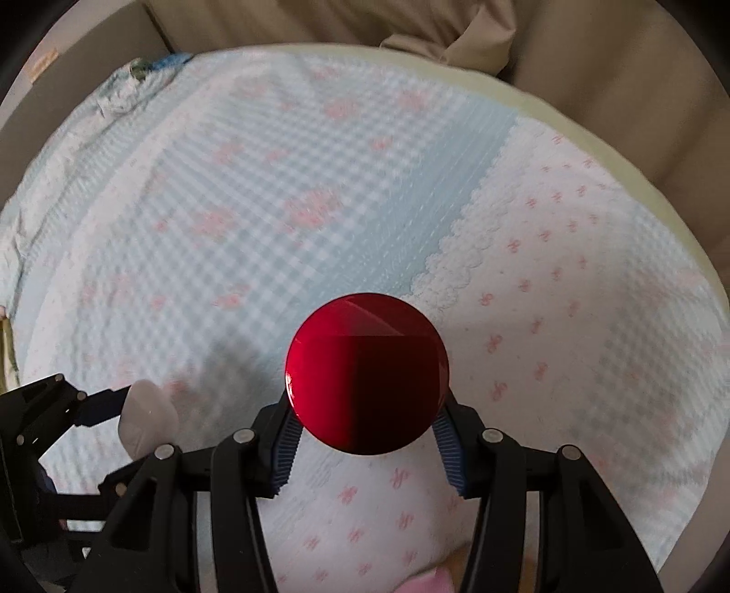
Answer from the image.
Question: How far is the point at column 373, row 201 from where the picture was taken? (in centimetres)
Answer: 22 cm

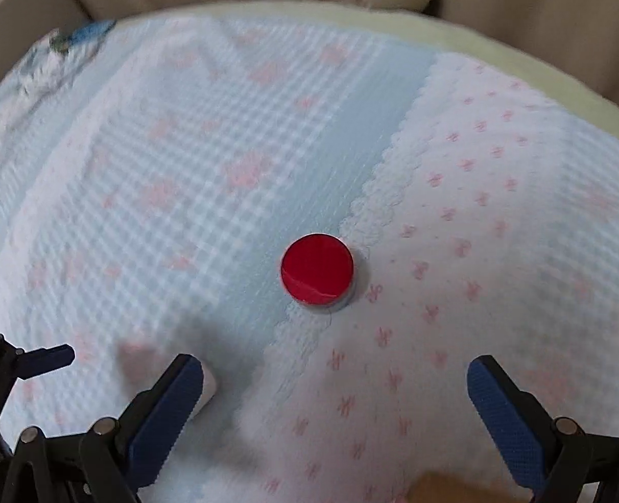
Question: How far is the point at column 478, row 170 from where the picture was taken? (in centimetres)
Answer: 24 cm

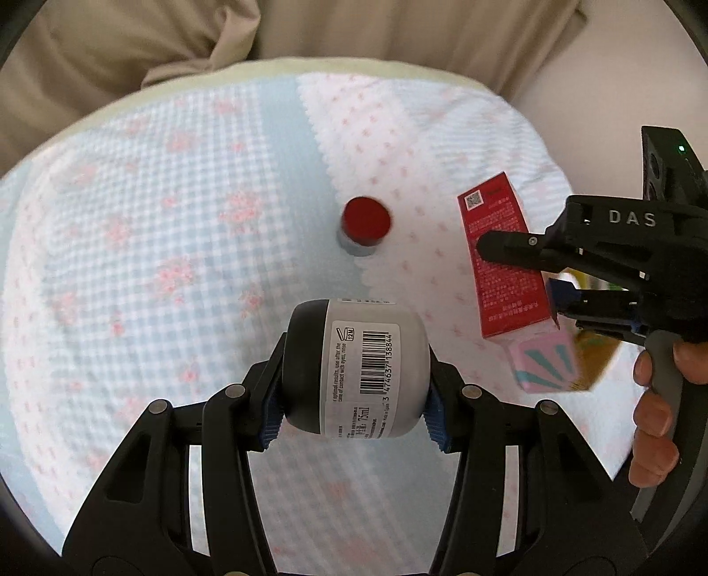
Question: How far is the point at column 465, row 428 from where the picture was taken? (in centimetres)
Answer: 6 cm

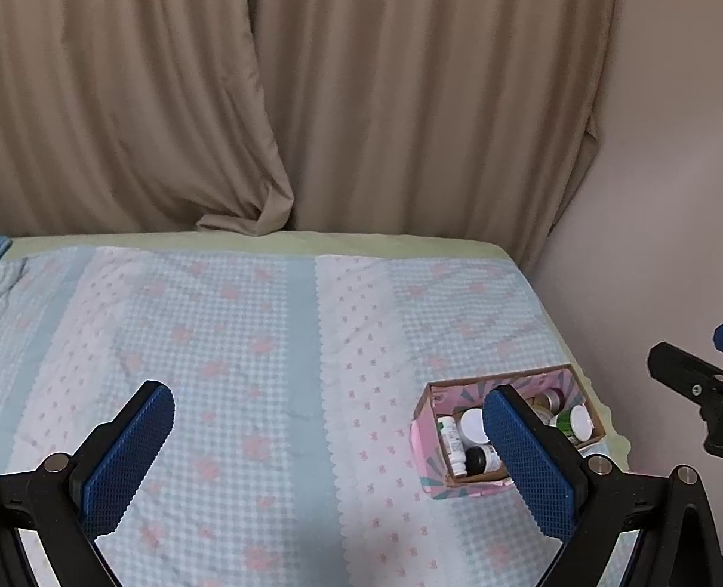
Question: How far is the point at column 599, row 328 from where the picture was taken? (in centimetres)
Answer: 84 cm

